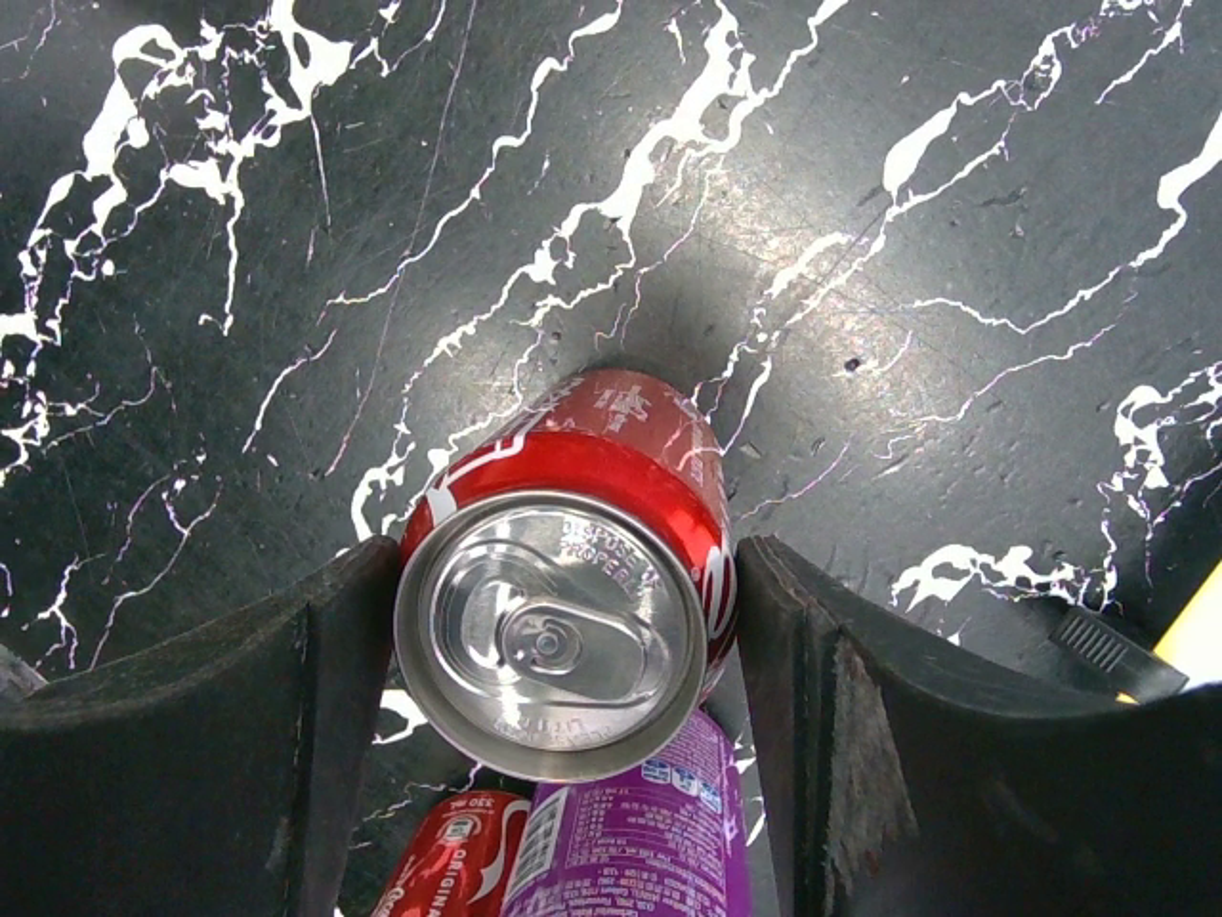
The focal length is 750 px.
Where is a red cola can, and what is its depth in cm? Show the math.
Location: (566, 600)
Edges: (403, 575), (734, 575)
Apparent size = 734 - 403 = 331 px
Physical size ~ 5.1 cm
Depth = focal length * physical size / apparent size = 750 * 5.1 / 331 = 11.6 cm
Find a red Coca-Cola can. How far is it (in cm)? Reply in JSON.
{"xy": [451, 874], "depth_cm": 22.3}
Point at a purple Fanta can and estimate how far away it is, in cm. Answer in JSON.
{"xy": [638, 841], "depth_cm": 18.0}
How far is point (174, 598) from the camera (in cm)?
26.6
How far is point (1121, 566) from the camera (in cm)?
22.7
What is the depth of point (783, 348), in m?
0.223
